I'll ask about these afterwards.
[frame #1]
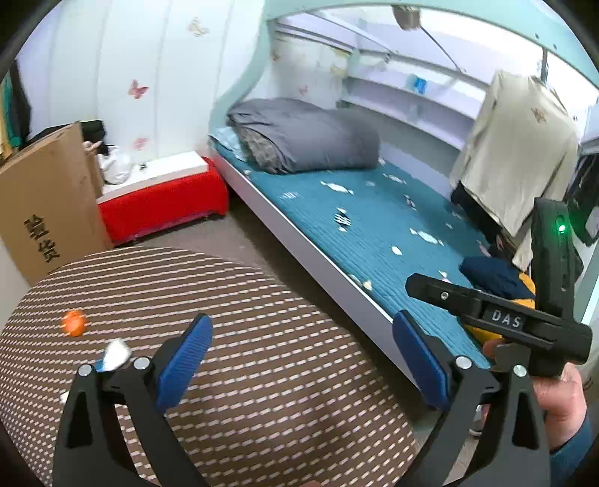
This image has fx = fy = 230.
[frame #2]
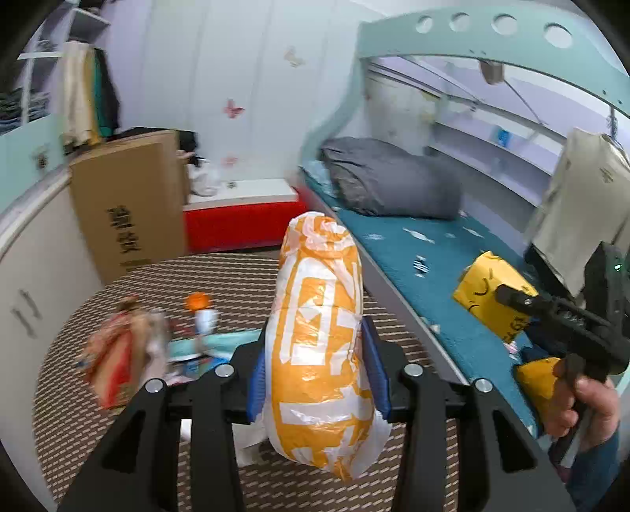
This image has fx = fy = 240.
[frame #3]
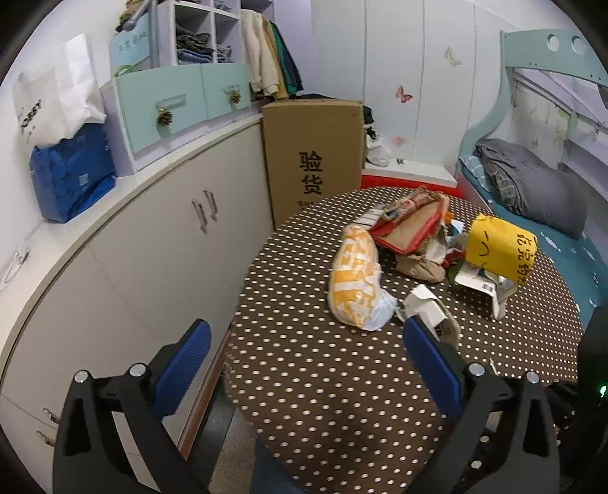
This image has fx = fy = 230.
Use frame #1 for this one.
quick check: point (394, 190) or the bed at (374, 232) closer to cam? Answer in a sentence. Depth-wise, of point (394, 190) and the bed at (374, 232), the nearer is the bed at (374, 232).
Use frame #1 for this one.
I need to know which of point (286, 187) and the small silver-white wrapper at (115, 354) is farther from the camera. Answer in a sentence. Of point (286, 187) and the small silver-white wrapper at (115, 354), the one farther from the camera is point (286, 187).
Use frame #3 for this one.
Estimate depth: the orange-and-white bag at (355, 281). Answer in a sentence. The orange-and-white bag at (355, 281) appears at a camera distance of 229 mm.
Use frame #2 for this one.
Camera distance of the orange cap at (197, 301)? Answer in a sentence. The scene depth at the orange cap at (197, 301) is 300 mm.
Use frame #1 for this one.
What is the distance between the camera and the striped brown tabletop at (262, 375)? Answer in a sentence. The striped brown tabletop at (262, 375) has a depth from the camera of 187 mm.
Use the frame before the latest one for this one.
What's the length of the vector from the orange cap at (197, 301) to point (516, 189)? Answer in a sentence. In the real scene, the orange cap at (197, 301) and point (516, 189) are separated by 1842 mm, point to point.
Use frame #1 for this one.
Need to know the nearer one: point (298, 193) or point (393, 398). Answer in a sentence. Between point (298, 193) and point (393, 398), the one that comes first in depth is point (393, 398).
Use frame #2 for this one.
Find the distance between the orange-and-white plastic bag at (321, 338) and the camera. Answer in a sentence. The estimated depth of the orange-and-white plastic bag at (321, 338) from the camera is 89 mm.
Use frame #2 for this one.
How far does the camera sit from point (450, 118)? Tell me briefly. Point (450, 118) appears at a camera distance of 1555 mm.
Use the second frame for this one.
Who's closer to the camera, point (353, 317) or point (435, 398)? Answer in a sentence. Of point (353, 317) and point (435, 398), the shallower in depth is point (435, 398).
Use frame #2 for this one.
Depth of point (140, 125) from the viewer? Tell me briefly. The range from the camera to point (140, 125) is 998 mm.
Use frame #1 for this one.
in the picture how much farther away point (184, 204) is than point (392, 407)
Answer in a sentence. The offset in depth of point (184, 204) relative to point (392, 407) is 1025 mm.
